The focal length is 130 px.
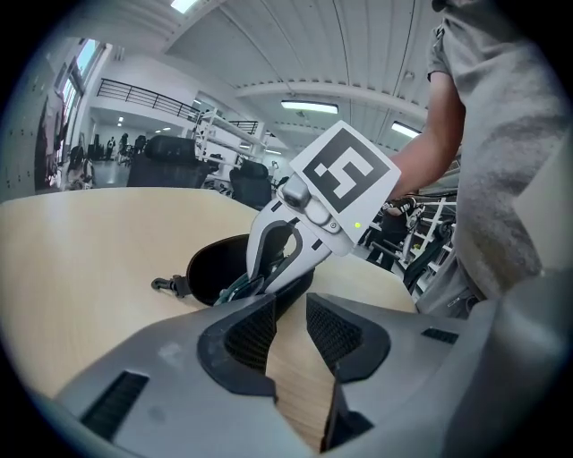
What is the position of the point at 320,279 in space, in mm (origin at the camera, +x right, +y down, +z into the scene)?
(63, 107, 268)

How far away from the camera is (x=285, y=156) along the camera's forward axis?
4862 millimetres

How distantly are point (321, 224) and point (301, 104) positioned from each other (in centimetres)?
300.5

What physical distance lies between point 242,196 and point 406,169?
3.612ft

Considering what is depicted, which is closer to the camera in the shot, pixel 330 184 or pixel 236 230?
pixel 330 184

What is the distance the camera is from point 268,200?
1345mm

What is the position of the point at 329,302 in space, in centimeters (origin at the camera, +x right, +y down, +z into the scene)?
(2.7, 5.1, 8.3)

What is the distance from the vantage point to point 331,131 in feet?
0.324

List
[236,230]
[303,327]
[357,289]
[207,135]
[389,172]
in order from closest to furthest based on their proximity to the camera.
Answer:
[389,172]
[303,327]
[357,289]
[236,230]
[207,135]

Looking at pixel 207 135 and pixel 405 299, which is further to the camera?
pixel 207 135

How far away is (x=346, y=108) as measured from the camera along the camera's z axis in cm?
208.7

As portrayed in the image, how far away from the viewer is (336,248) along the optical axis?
13.0 cm

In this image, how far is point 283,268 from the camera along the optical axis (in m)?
0.152

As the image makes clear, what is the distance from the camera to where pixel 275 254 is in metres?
0.186

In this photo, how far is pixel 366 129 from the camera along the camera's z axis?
8.254ft

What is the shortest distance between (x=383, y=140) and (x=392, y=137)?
341 millimetres

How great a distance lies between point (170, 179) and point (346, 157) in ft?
3.059

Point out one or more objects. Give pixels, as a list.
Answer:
- case [210,264]
